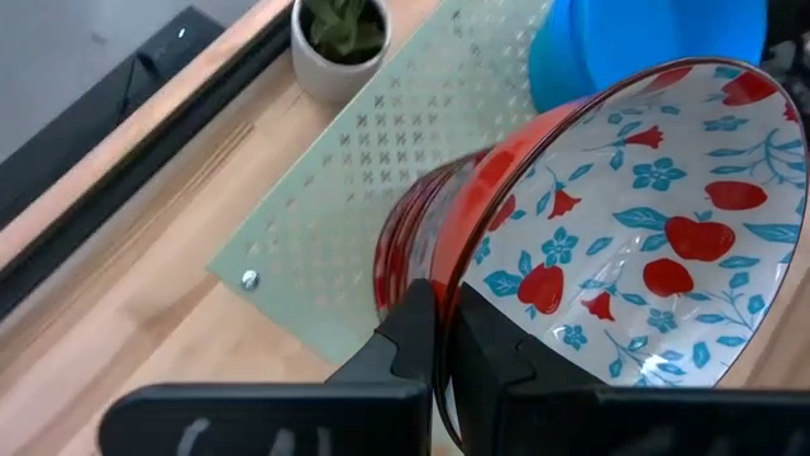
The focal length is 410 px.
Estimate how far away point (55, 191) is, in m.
0.307
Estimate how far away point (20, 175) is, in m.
0.580
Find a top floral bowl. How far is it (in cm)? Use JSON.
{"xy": [634, 271], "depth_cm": 15.9}
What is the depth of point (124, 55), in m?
1.075
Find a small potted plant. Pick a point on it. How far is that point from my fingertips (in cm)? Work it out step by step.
Where the fingertips would meet: pixel (445, 303), depth ≈ 11.0 cm
Small potted plant: pixel (342, 27), depth ≈ 29.8 cm
Ahead = object depth - fingertip depth = 29.8 - 11.0 = 18.8 cm
Right of the fingertips ≈ -5.8 cm
Down from the fingertips ≈ -16.8 cm
Distance = √(ahead² + right² + down²) = √(18.8² + (-5.8)² + (-16.8)²) = 25.9 cm
